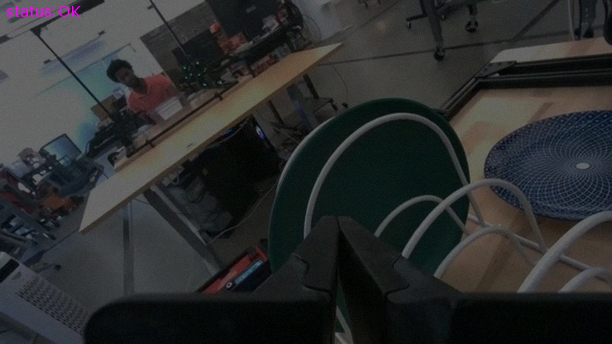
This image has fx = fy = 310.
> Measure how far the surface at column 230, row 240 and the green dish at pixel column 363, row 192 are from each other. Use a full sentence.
Going straight from the surface at column 230, row 240 to the green dish at pixel column 363, row 192 covers 2.11m.
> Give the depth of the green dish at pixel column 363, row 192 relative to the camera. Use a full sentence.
The distance between the lens and the green dish at pixel column 363, row 192 is 0.30m.
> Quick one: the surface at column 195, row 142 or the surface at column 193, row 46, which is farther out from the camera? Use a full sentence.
Depth comparison of the surface at column 193, row 46 and the surface at column 195, row 142: the farther is the surface at column 193, row 46.
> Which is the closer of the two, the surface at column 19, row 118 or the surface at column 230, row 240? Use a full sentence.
Between the surface at column 230, row 240 and the surface at column 19, row 118, the nearer to the camera turns out to be the surface at column 230, row 240.
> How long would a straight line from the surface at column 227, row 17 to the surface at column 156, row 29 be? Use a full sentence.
In the real scene, the surface at column 227, row 17 and the surface at column 156, row 29 are separated by 0.98m, point to point.
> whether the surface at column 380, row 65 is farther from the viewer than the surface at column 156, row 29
yes
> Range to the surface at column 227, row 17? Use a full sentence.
The z-distance from the camera to the surface at column 227, row 17 is 2.57m.
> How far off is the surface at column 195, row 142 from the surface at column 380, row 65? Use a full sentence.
Taking depth into account, the surface at column 380, row 65 and the surface at column 195, row 142 are 2.58m apart.
